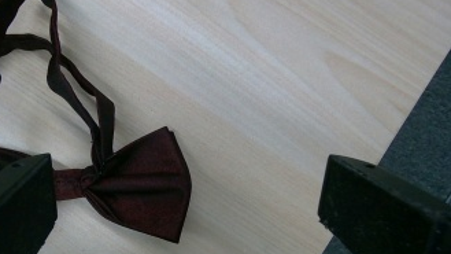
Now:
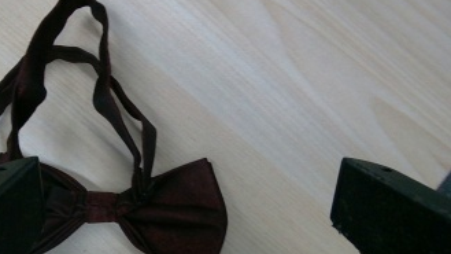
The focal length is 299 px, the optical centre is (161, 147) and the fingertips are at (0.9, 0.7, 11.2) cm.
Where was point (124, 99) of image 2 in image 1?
[81, 78]
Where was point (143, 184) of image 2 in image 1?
[102, 155]
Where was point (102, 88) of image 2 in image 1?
[53, 67]
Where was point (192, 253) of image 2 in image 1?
[159, 217]
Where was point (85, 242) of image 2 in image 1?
[60, 220]
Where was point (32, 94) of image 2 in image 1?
out of view
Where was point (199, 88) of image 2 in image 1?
[154, 61]
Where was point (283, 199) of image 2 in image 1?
[247, 160]
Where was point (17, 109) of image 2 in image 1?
out of view
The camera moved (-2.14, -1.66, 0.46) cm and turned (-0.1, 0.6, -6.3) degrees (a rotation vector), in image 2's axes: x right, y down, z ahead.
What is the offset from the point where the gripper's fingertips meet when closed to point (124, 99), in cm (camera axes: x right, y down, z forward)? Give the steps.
Same point in image 1: (81, 78)
Lens distortion: small
With the camera's turn undone = (81, 78) rotated by (0.1, -0.6, 6.3) degrees = (86, 69)
Parallax in x = 86 - 124 = -38 px
Pixels from centre = 86 - 161 = -75 px
Depth = (focal length · move right - pixels from centre · move ahead) / parallax = (299 · (-2.14) - (-75) · 0.46) / (-38) = (-639.86 - (-34.5)) / (-38) = -605.36 / (-38) = 15.9 cm
Right of the camera = (x - centre x) · depth / focal length = (124 - 161) · 15.9 / 299 = -2.0 cm
Down from the camera = (y - centre y) · depth / focal length = (99 - 147) · 15.9 / 299 = -2.6 cm
Offset = (right, down, depth) - fingertips = (-2.0, -2.6, 15.9) - (0.9, 0.7, 11.2) = (-2.9, -3.3, 4.7) cm
Would the fingertips close on that exact spot? no
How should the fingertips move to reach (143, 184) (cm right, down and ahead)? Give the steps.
Same point in image 1: (102, 155)
Lens distortion: small
With the camera's turn undone = (102, 155) rotated by (0.1, -0.6, 6.3) degrees = (98, 148)
Parallax in x = 98 - 143 = -45 px
Pixels from centre = 98 - 161 = -63 px
Depth = (focal length · move right - pixels from centre · move ahead) / parallax = (299 · (-2.14) - (-63) · 0.46) / (-45) = (-639.86 - (-28.98)) / (-45) = -610.88 / (-45) = 13.6 cm
Right of the camera = (x - centre x) · depth / focal length = (143 - 161) · 13.6 / 299 = -0.8 cm
Down from the camera = (y - centre y) · depth / focal length = (184 - 147) · 13.6 / 299 = 1.7 cm
Offset = (right, down, depth) - fingertips = (-0.8, 1.7, 13.6) - (0.9, 0.7, 11.2) = (-1.7, 1.0, 2.4) cm
Would the fingertips close on that exact spot? no
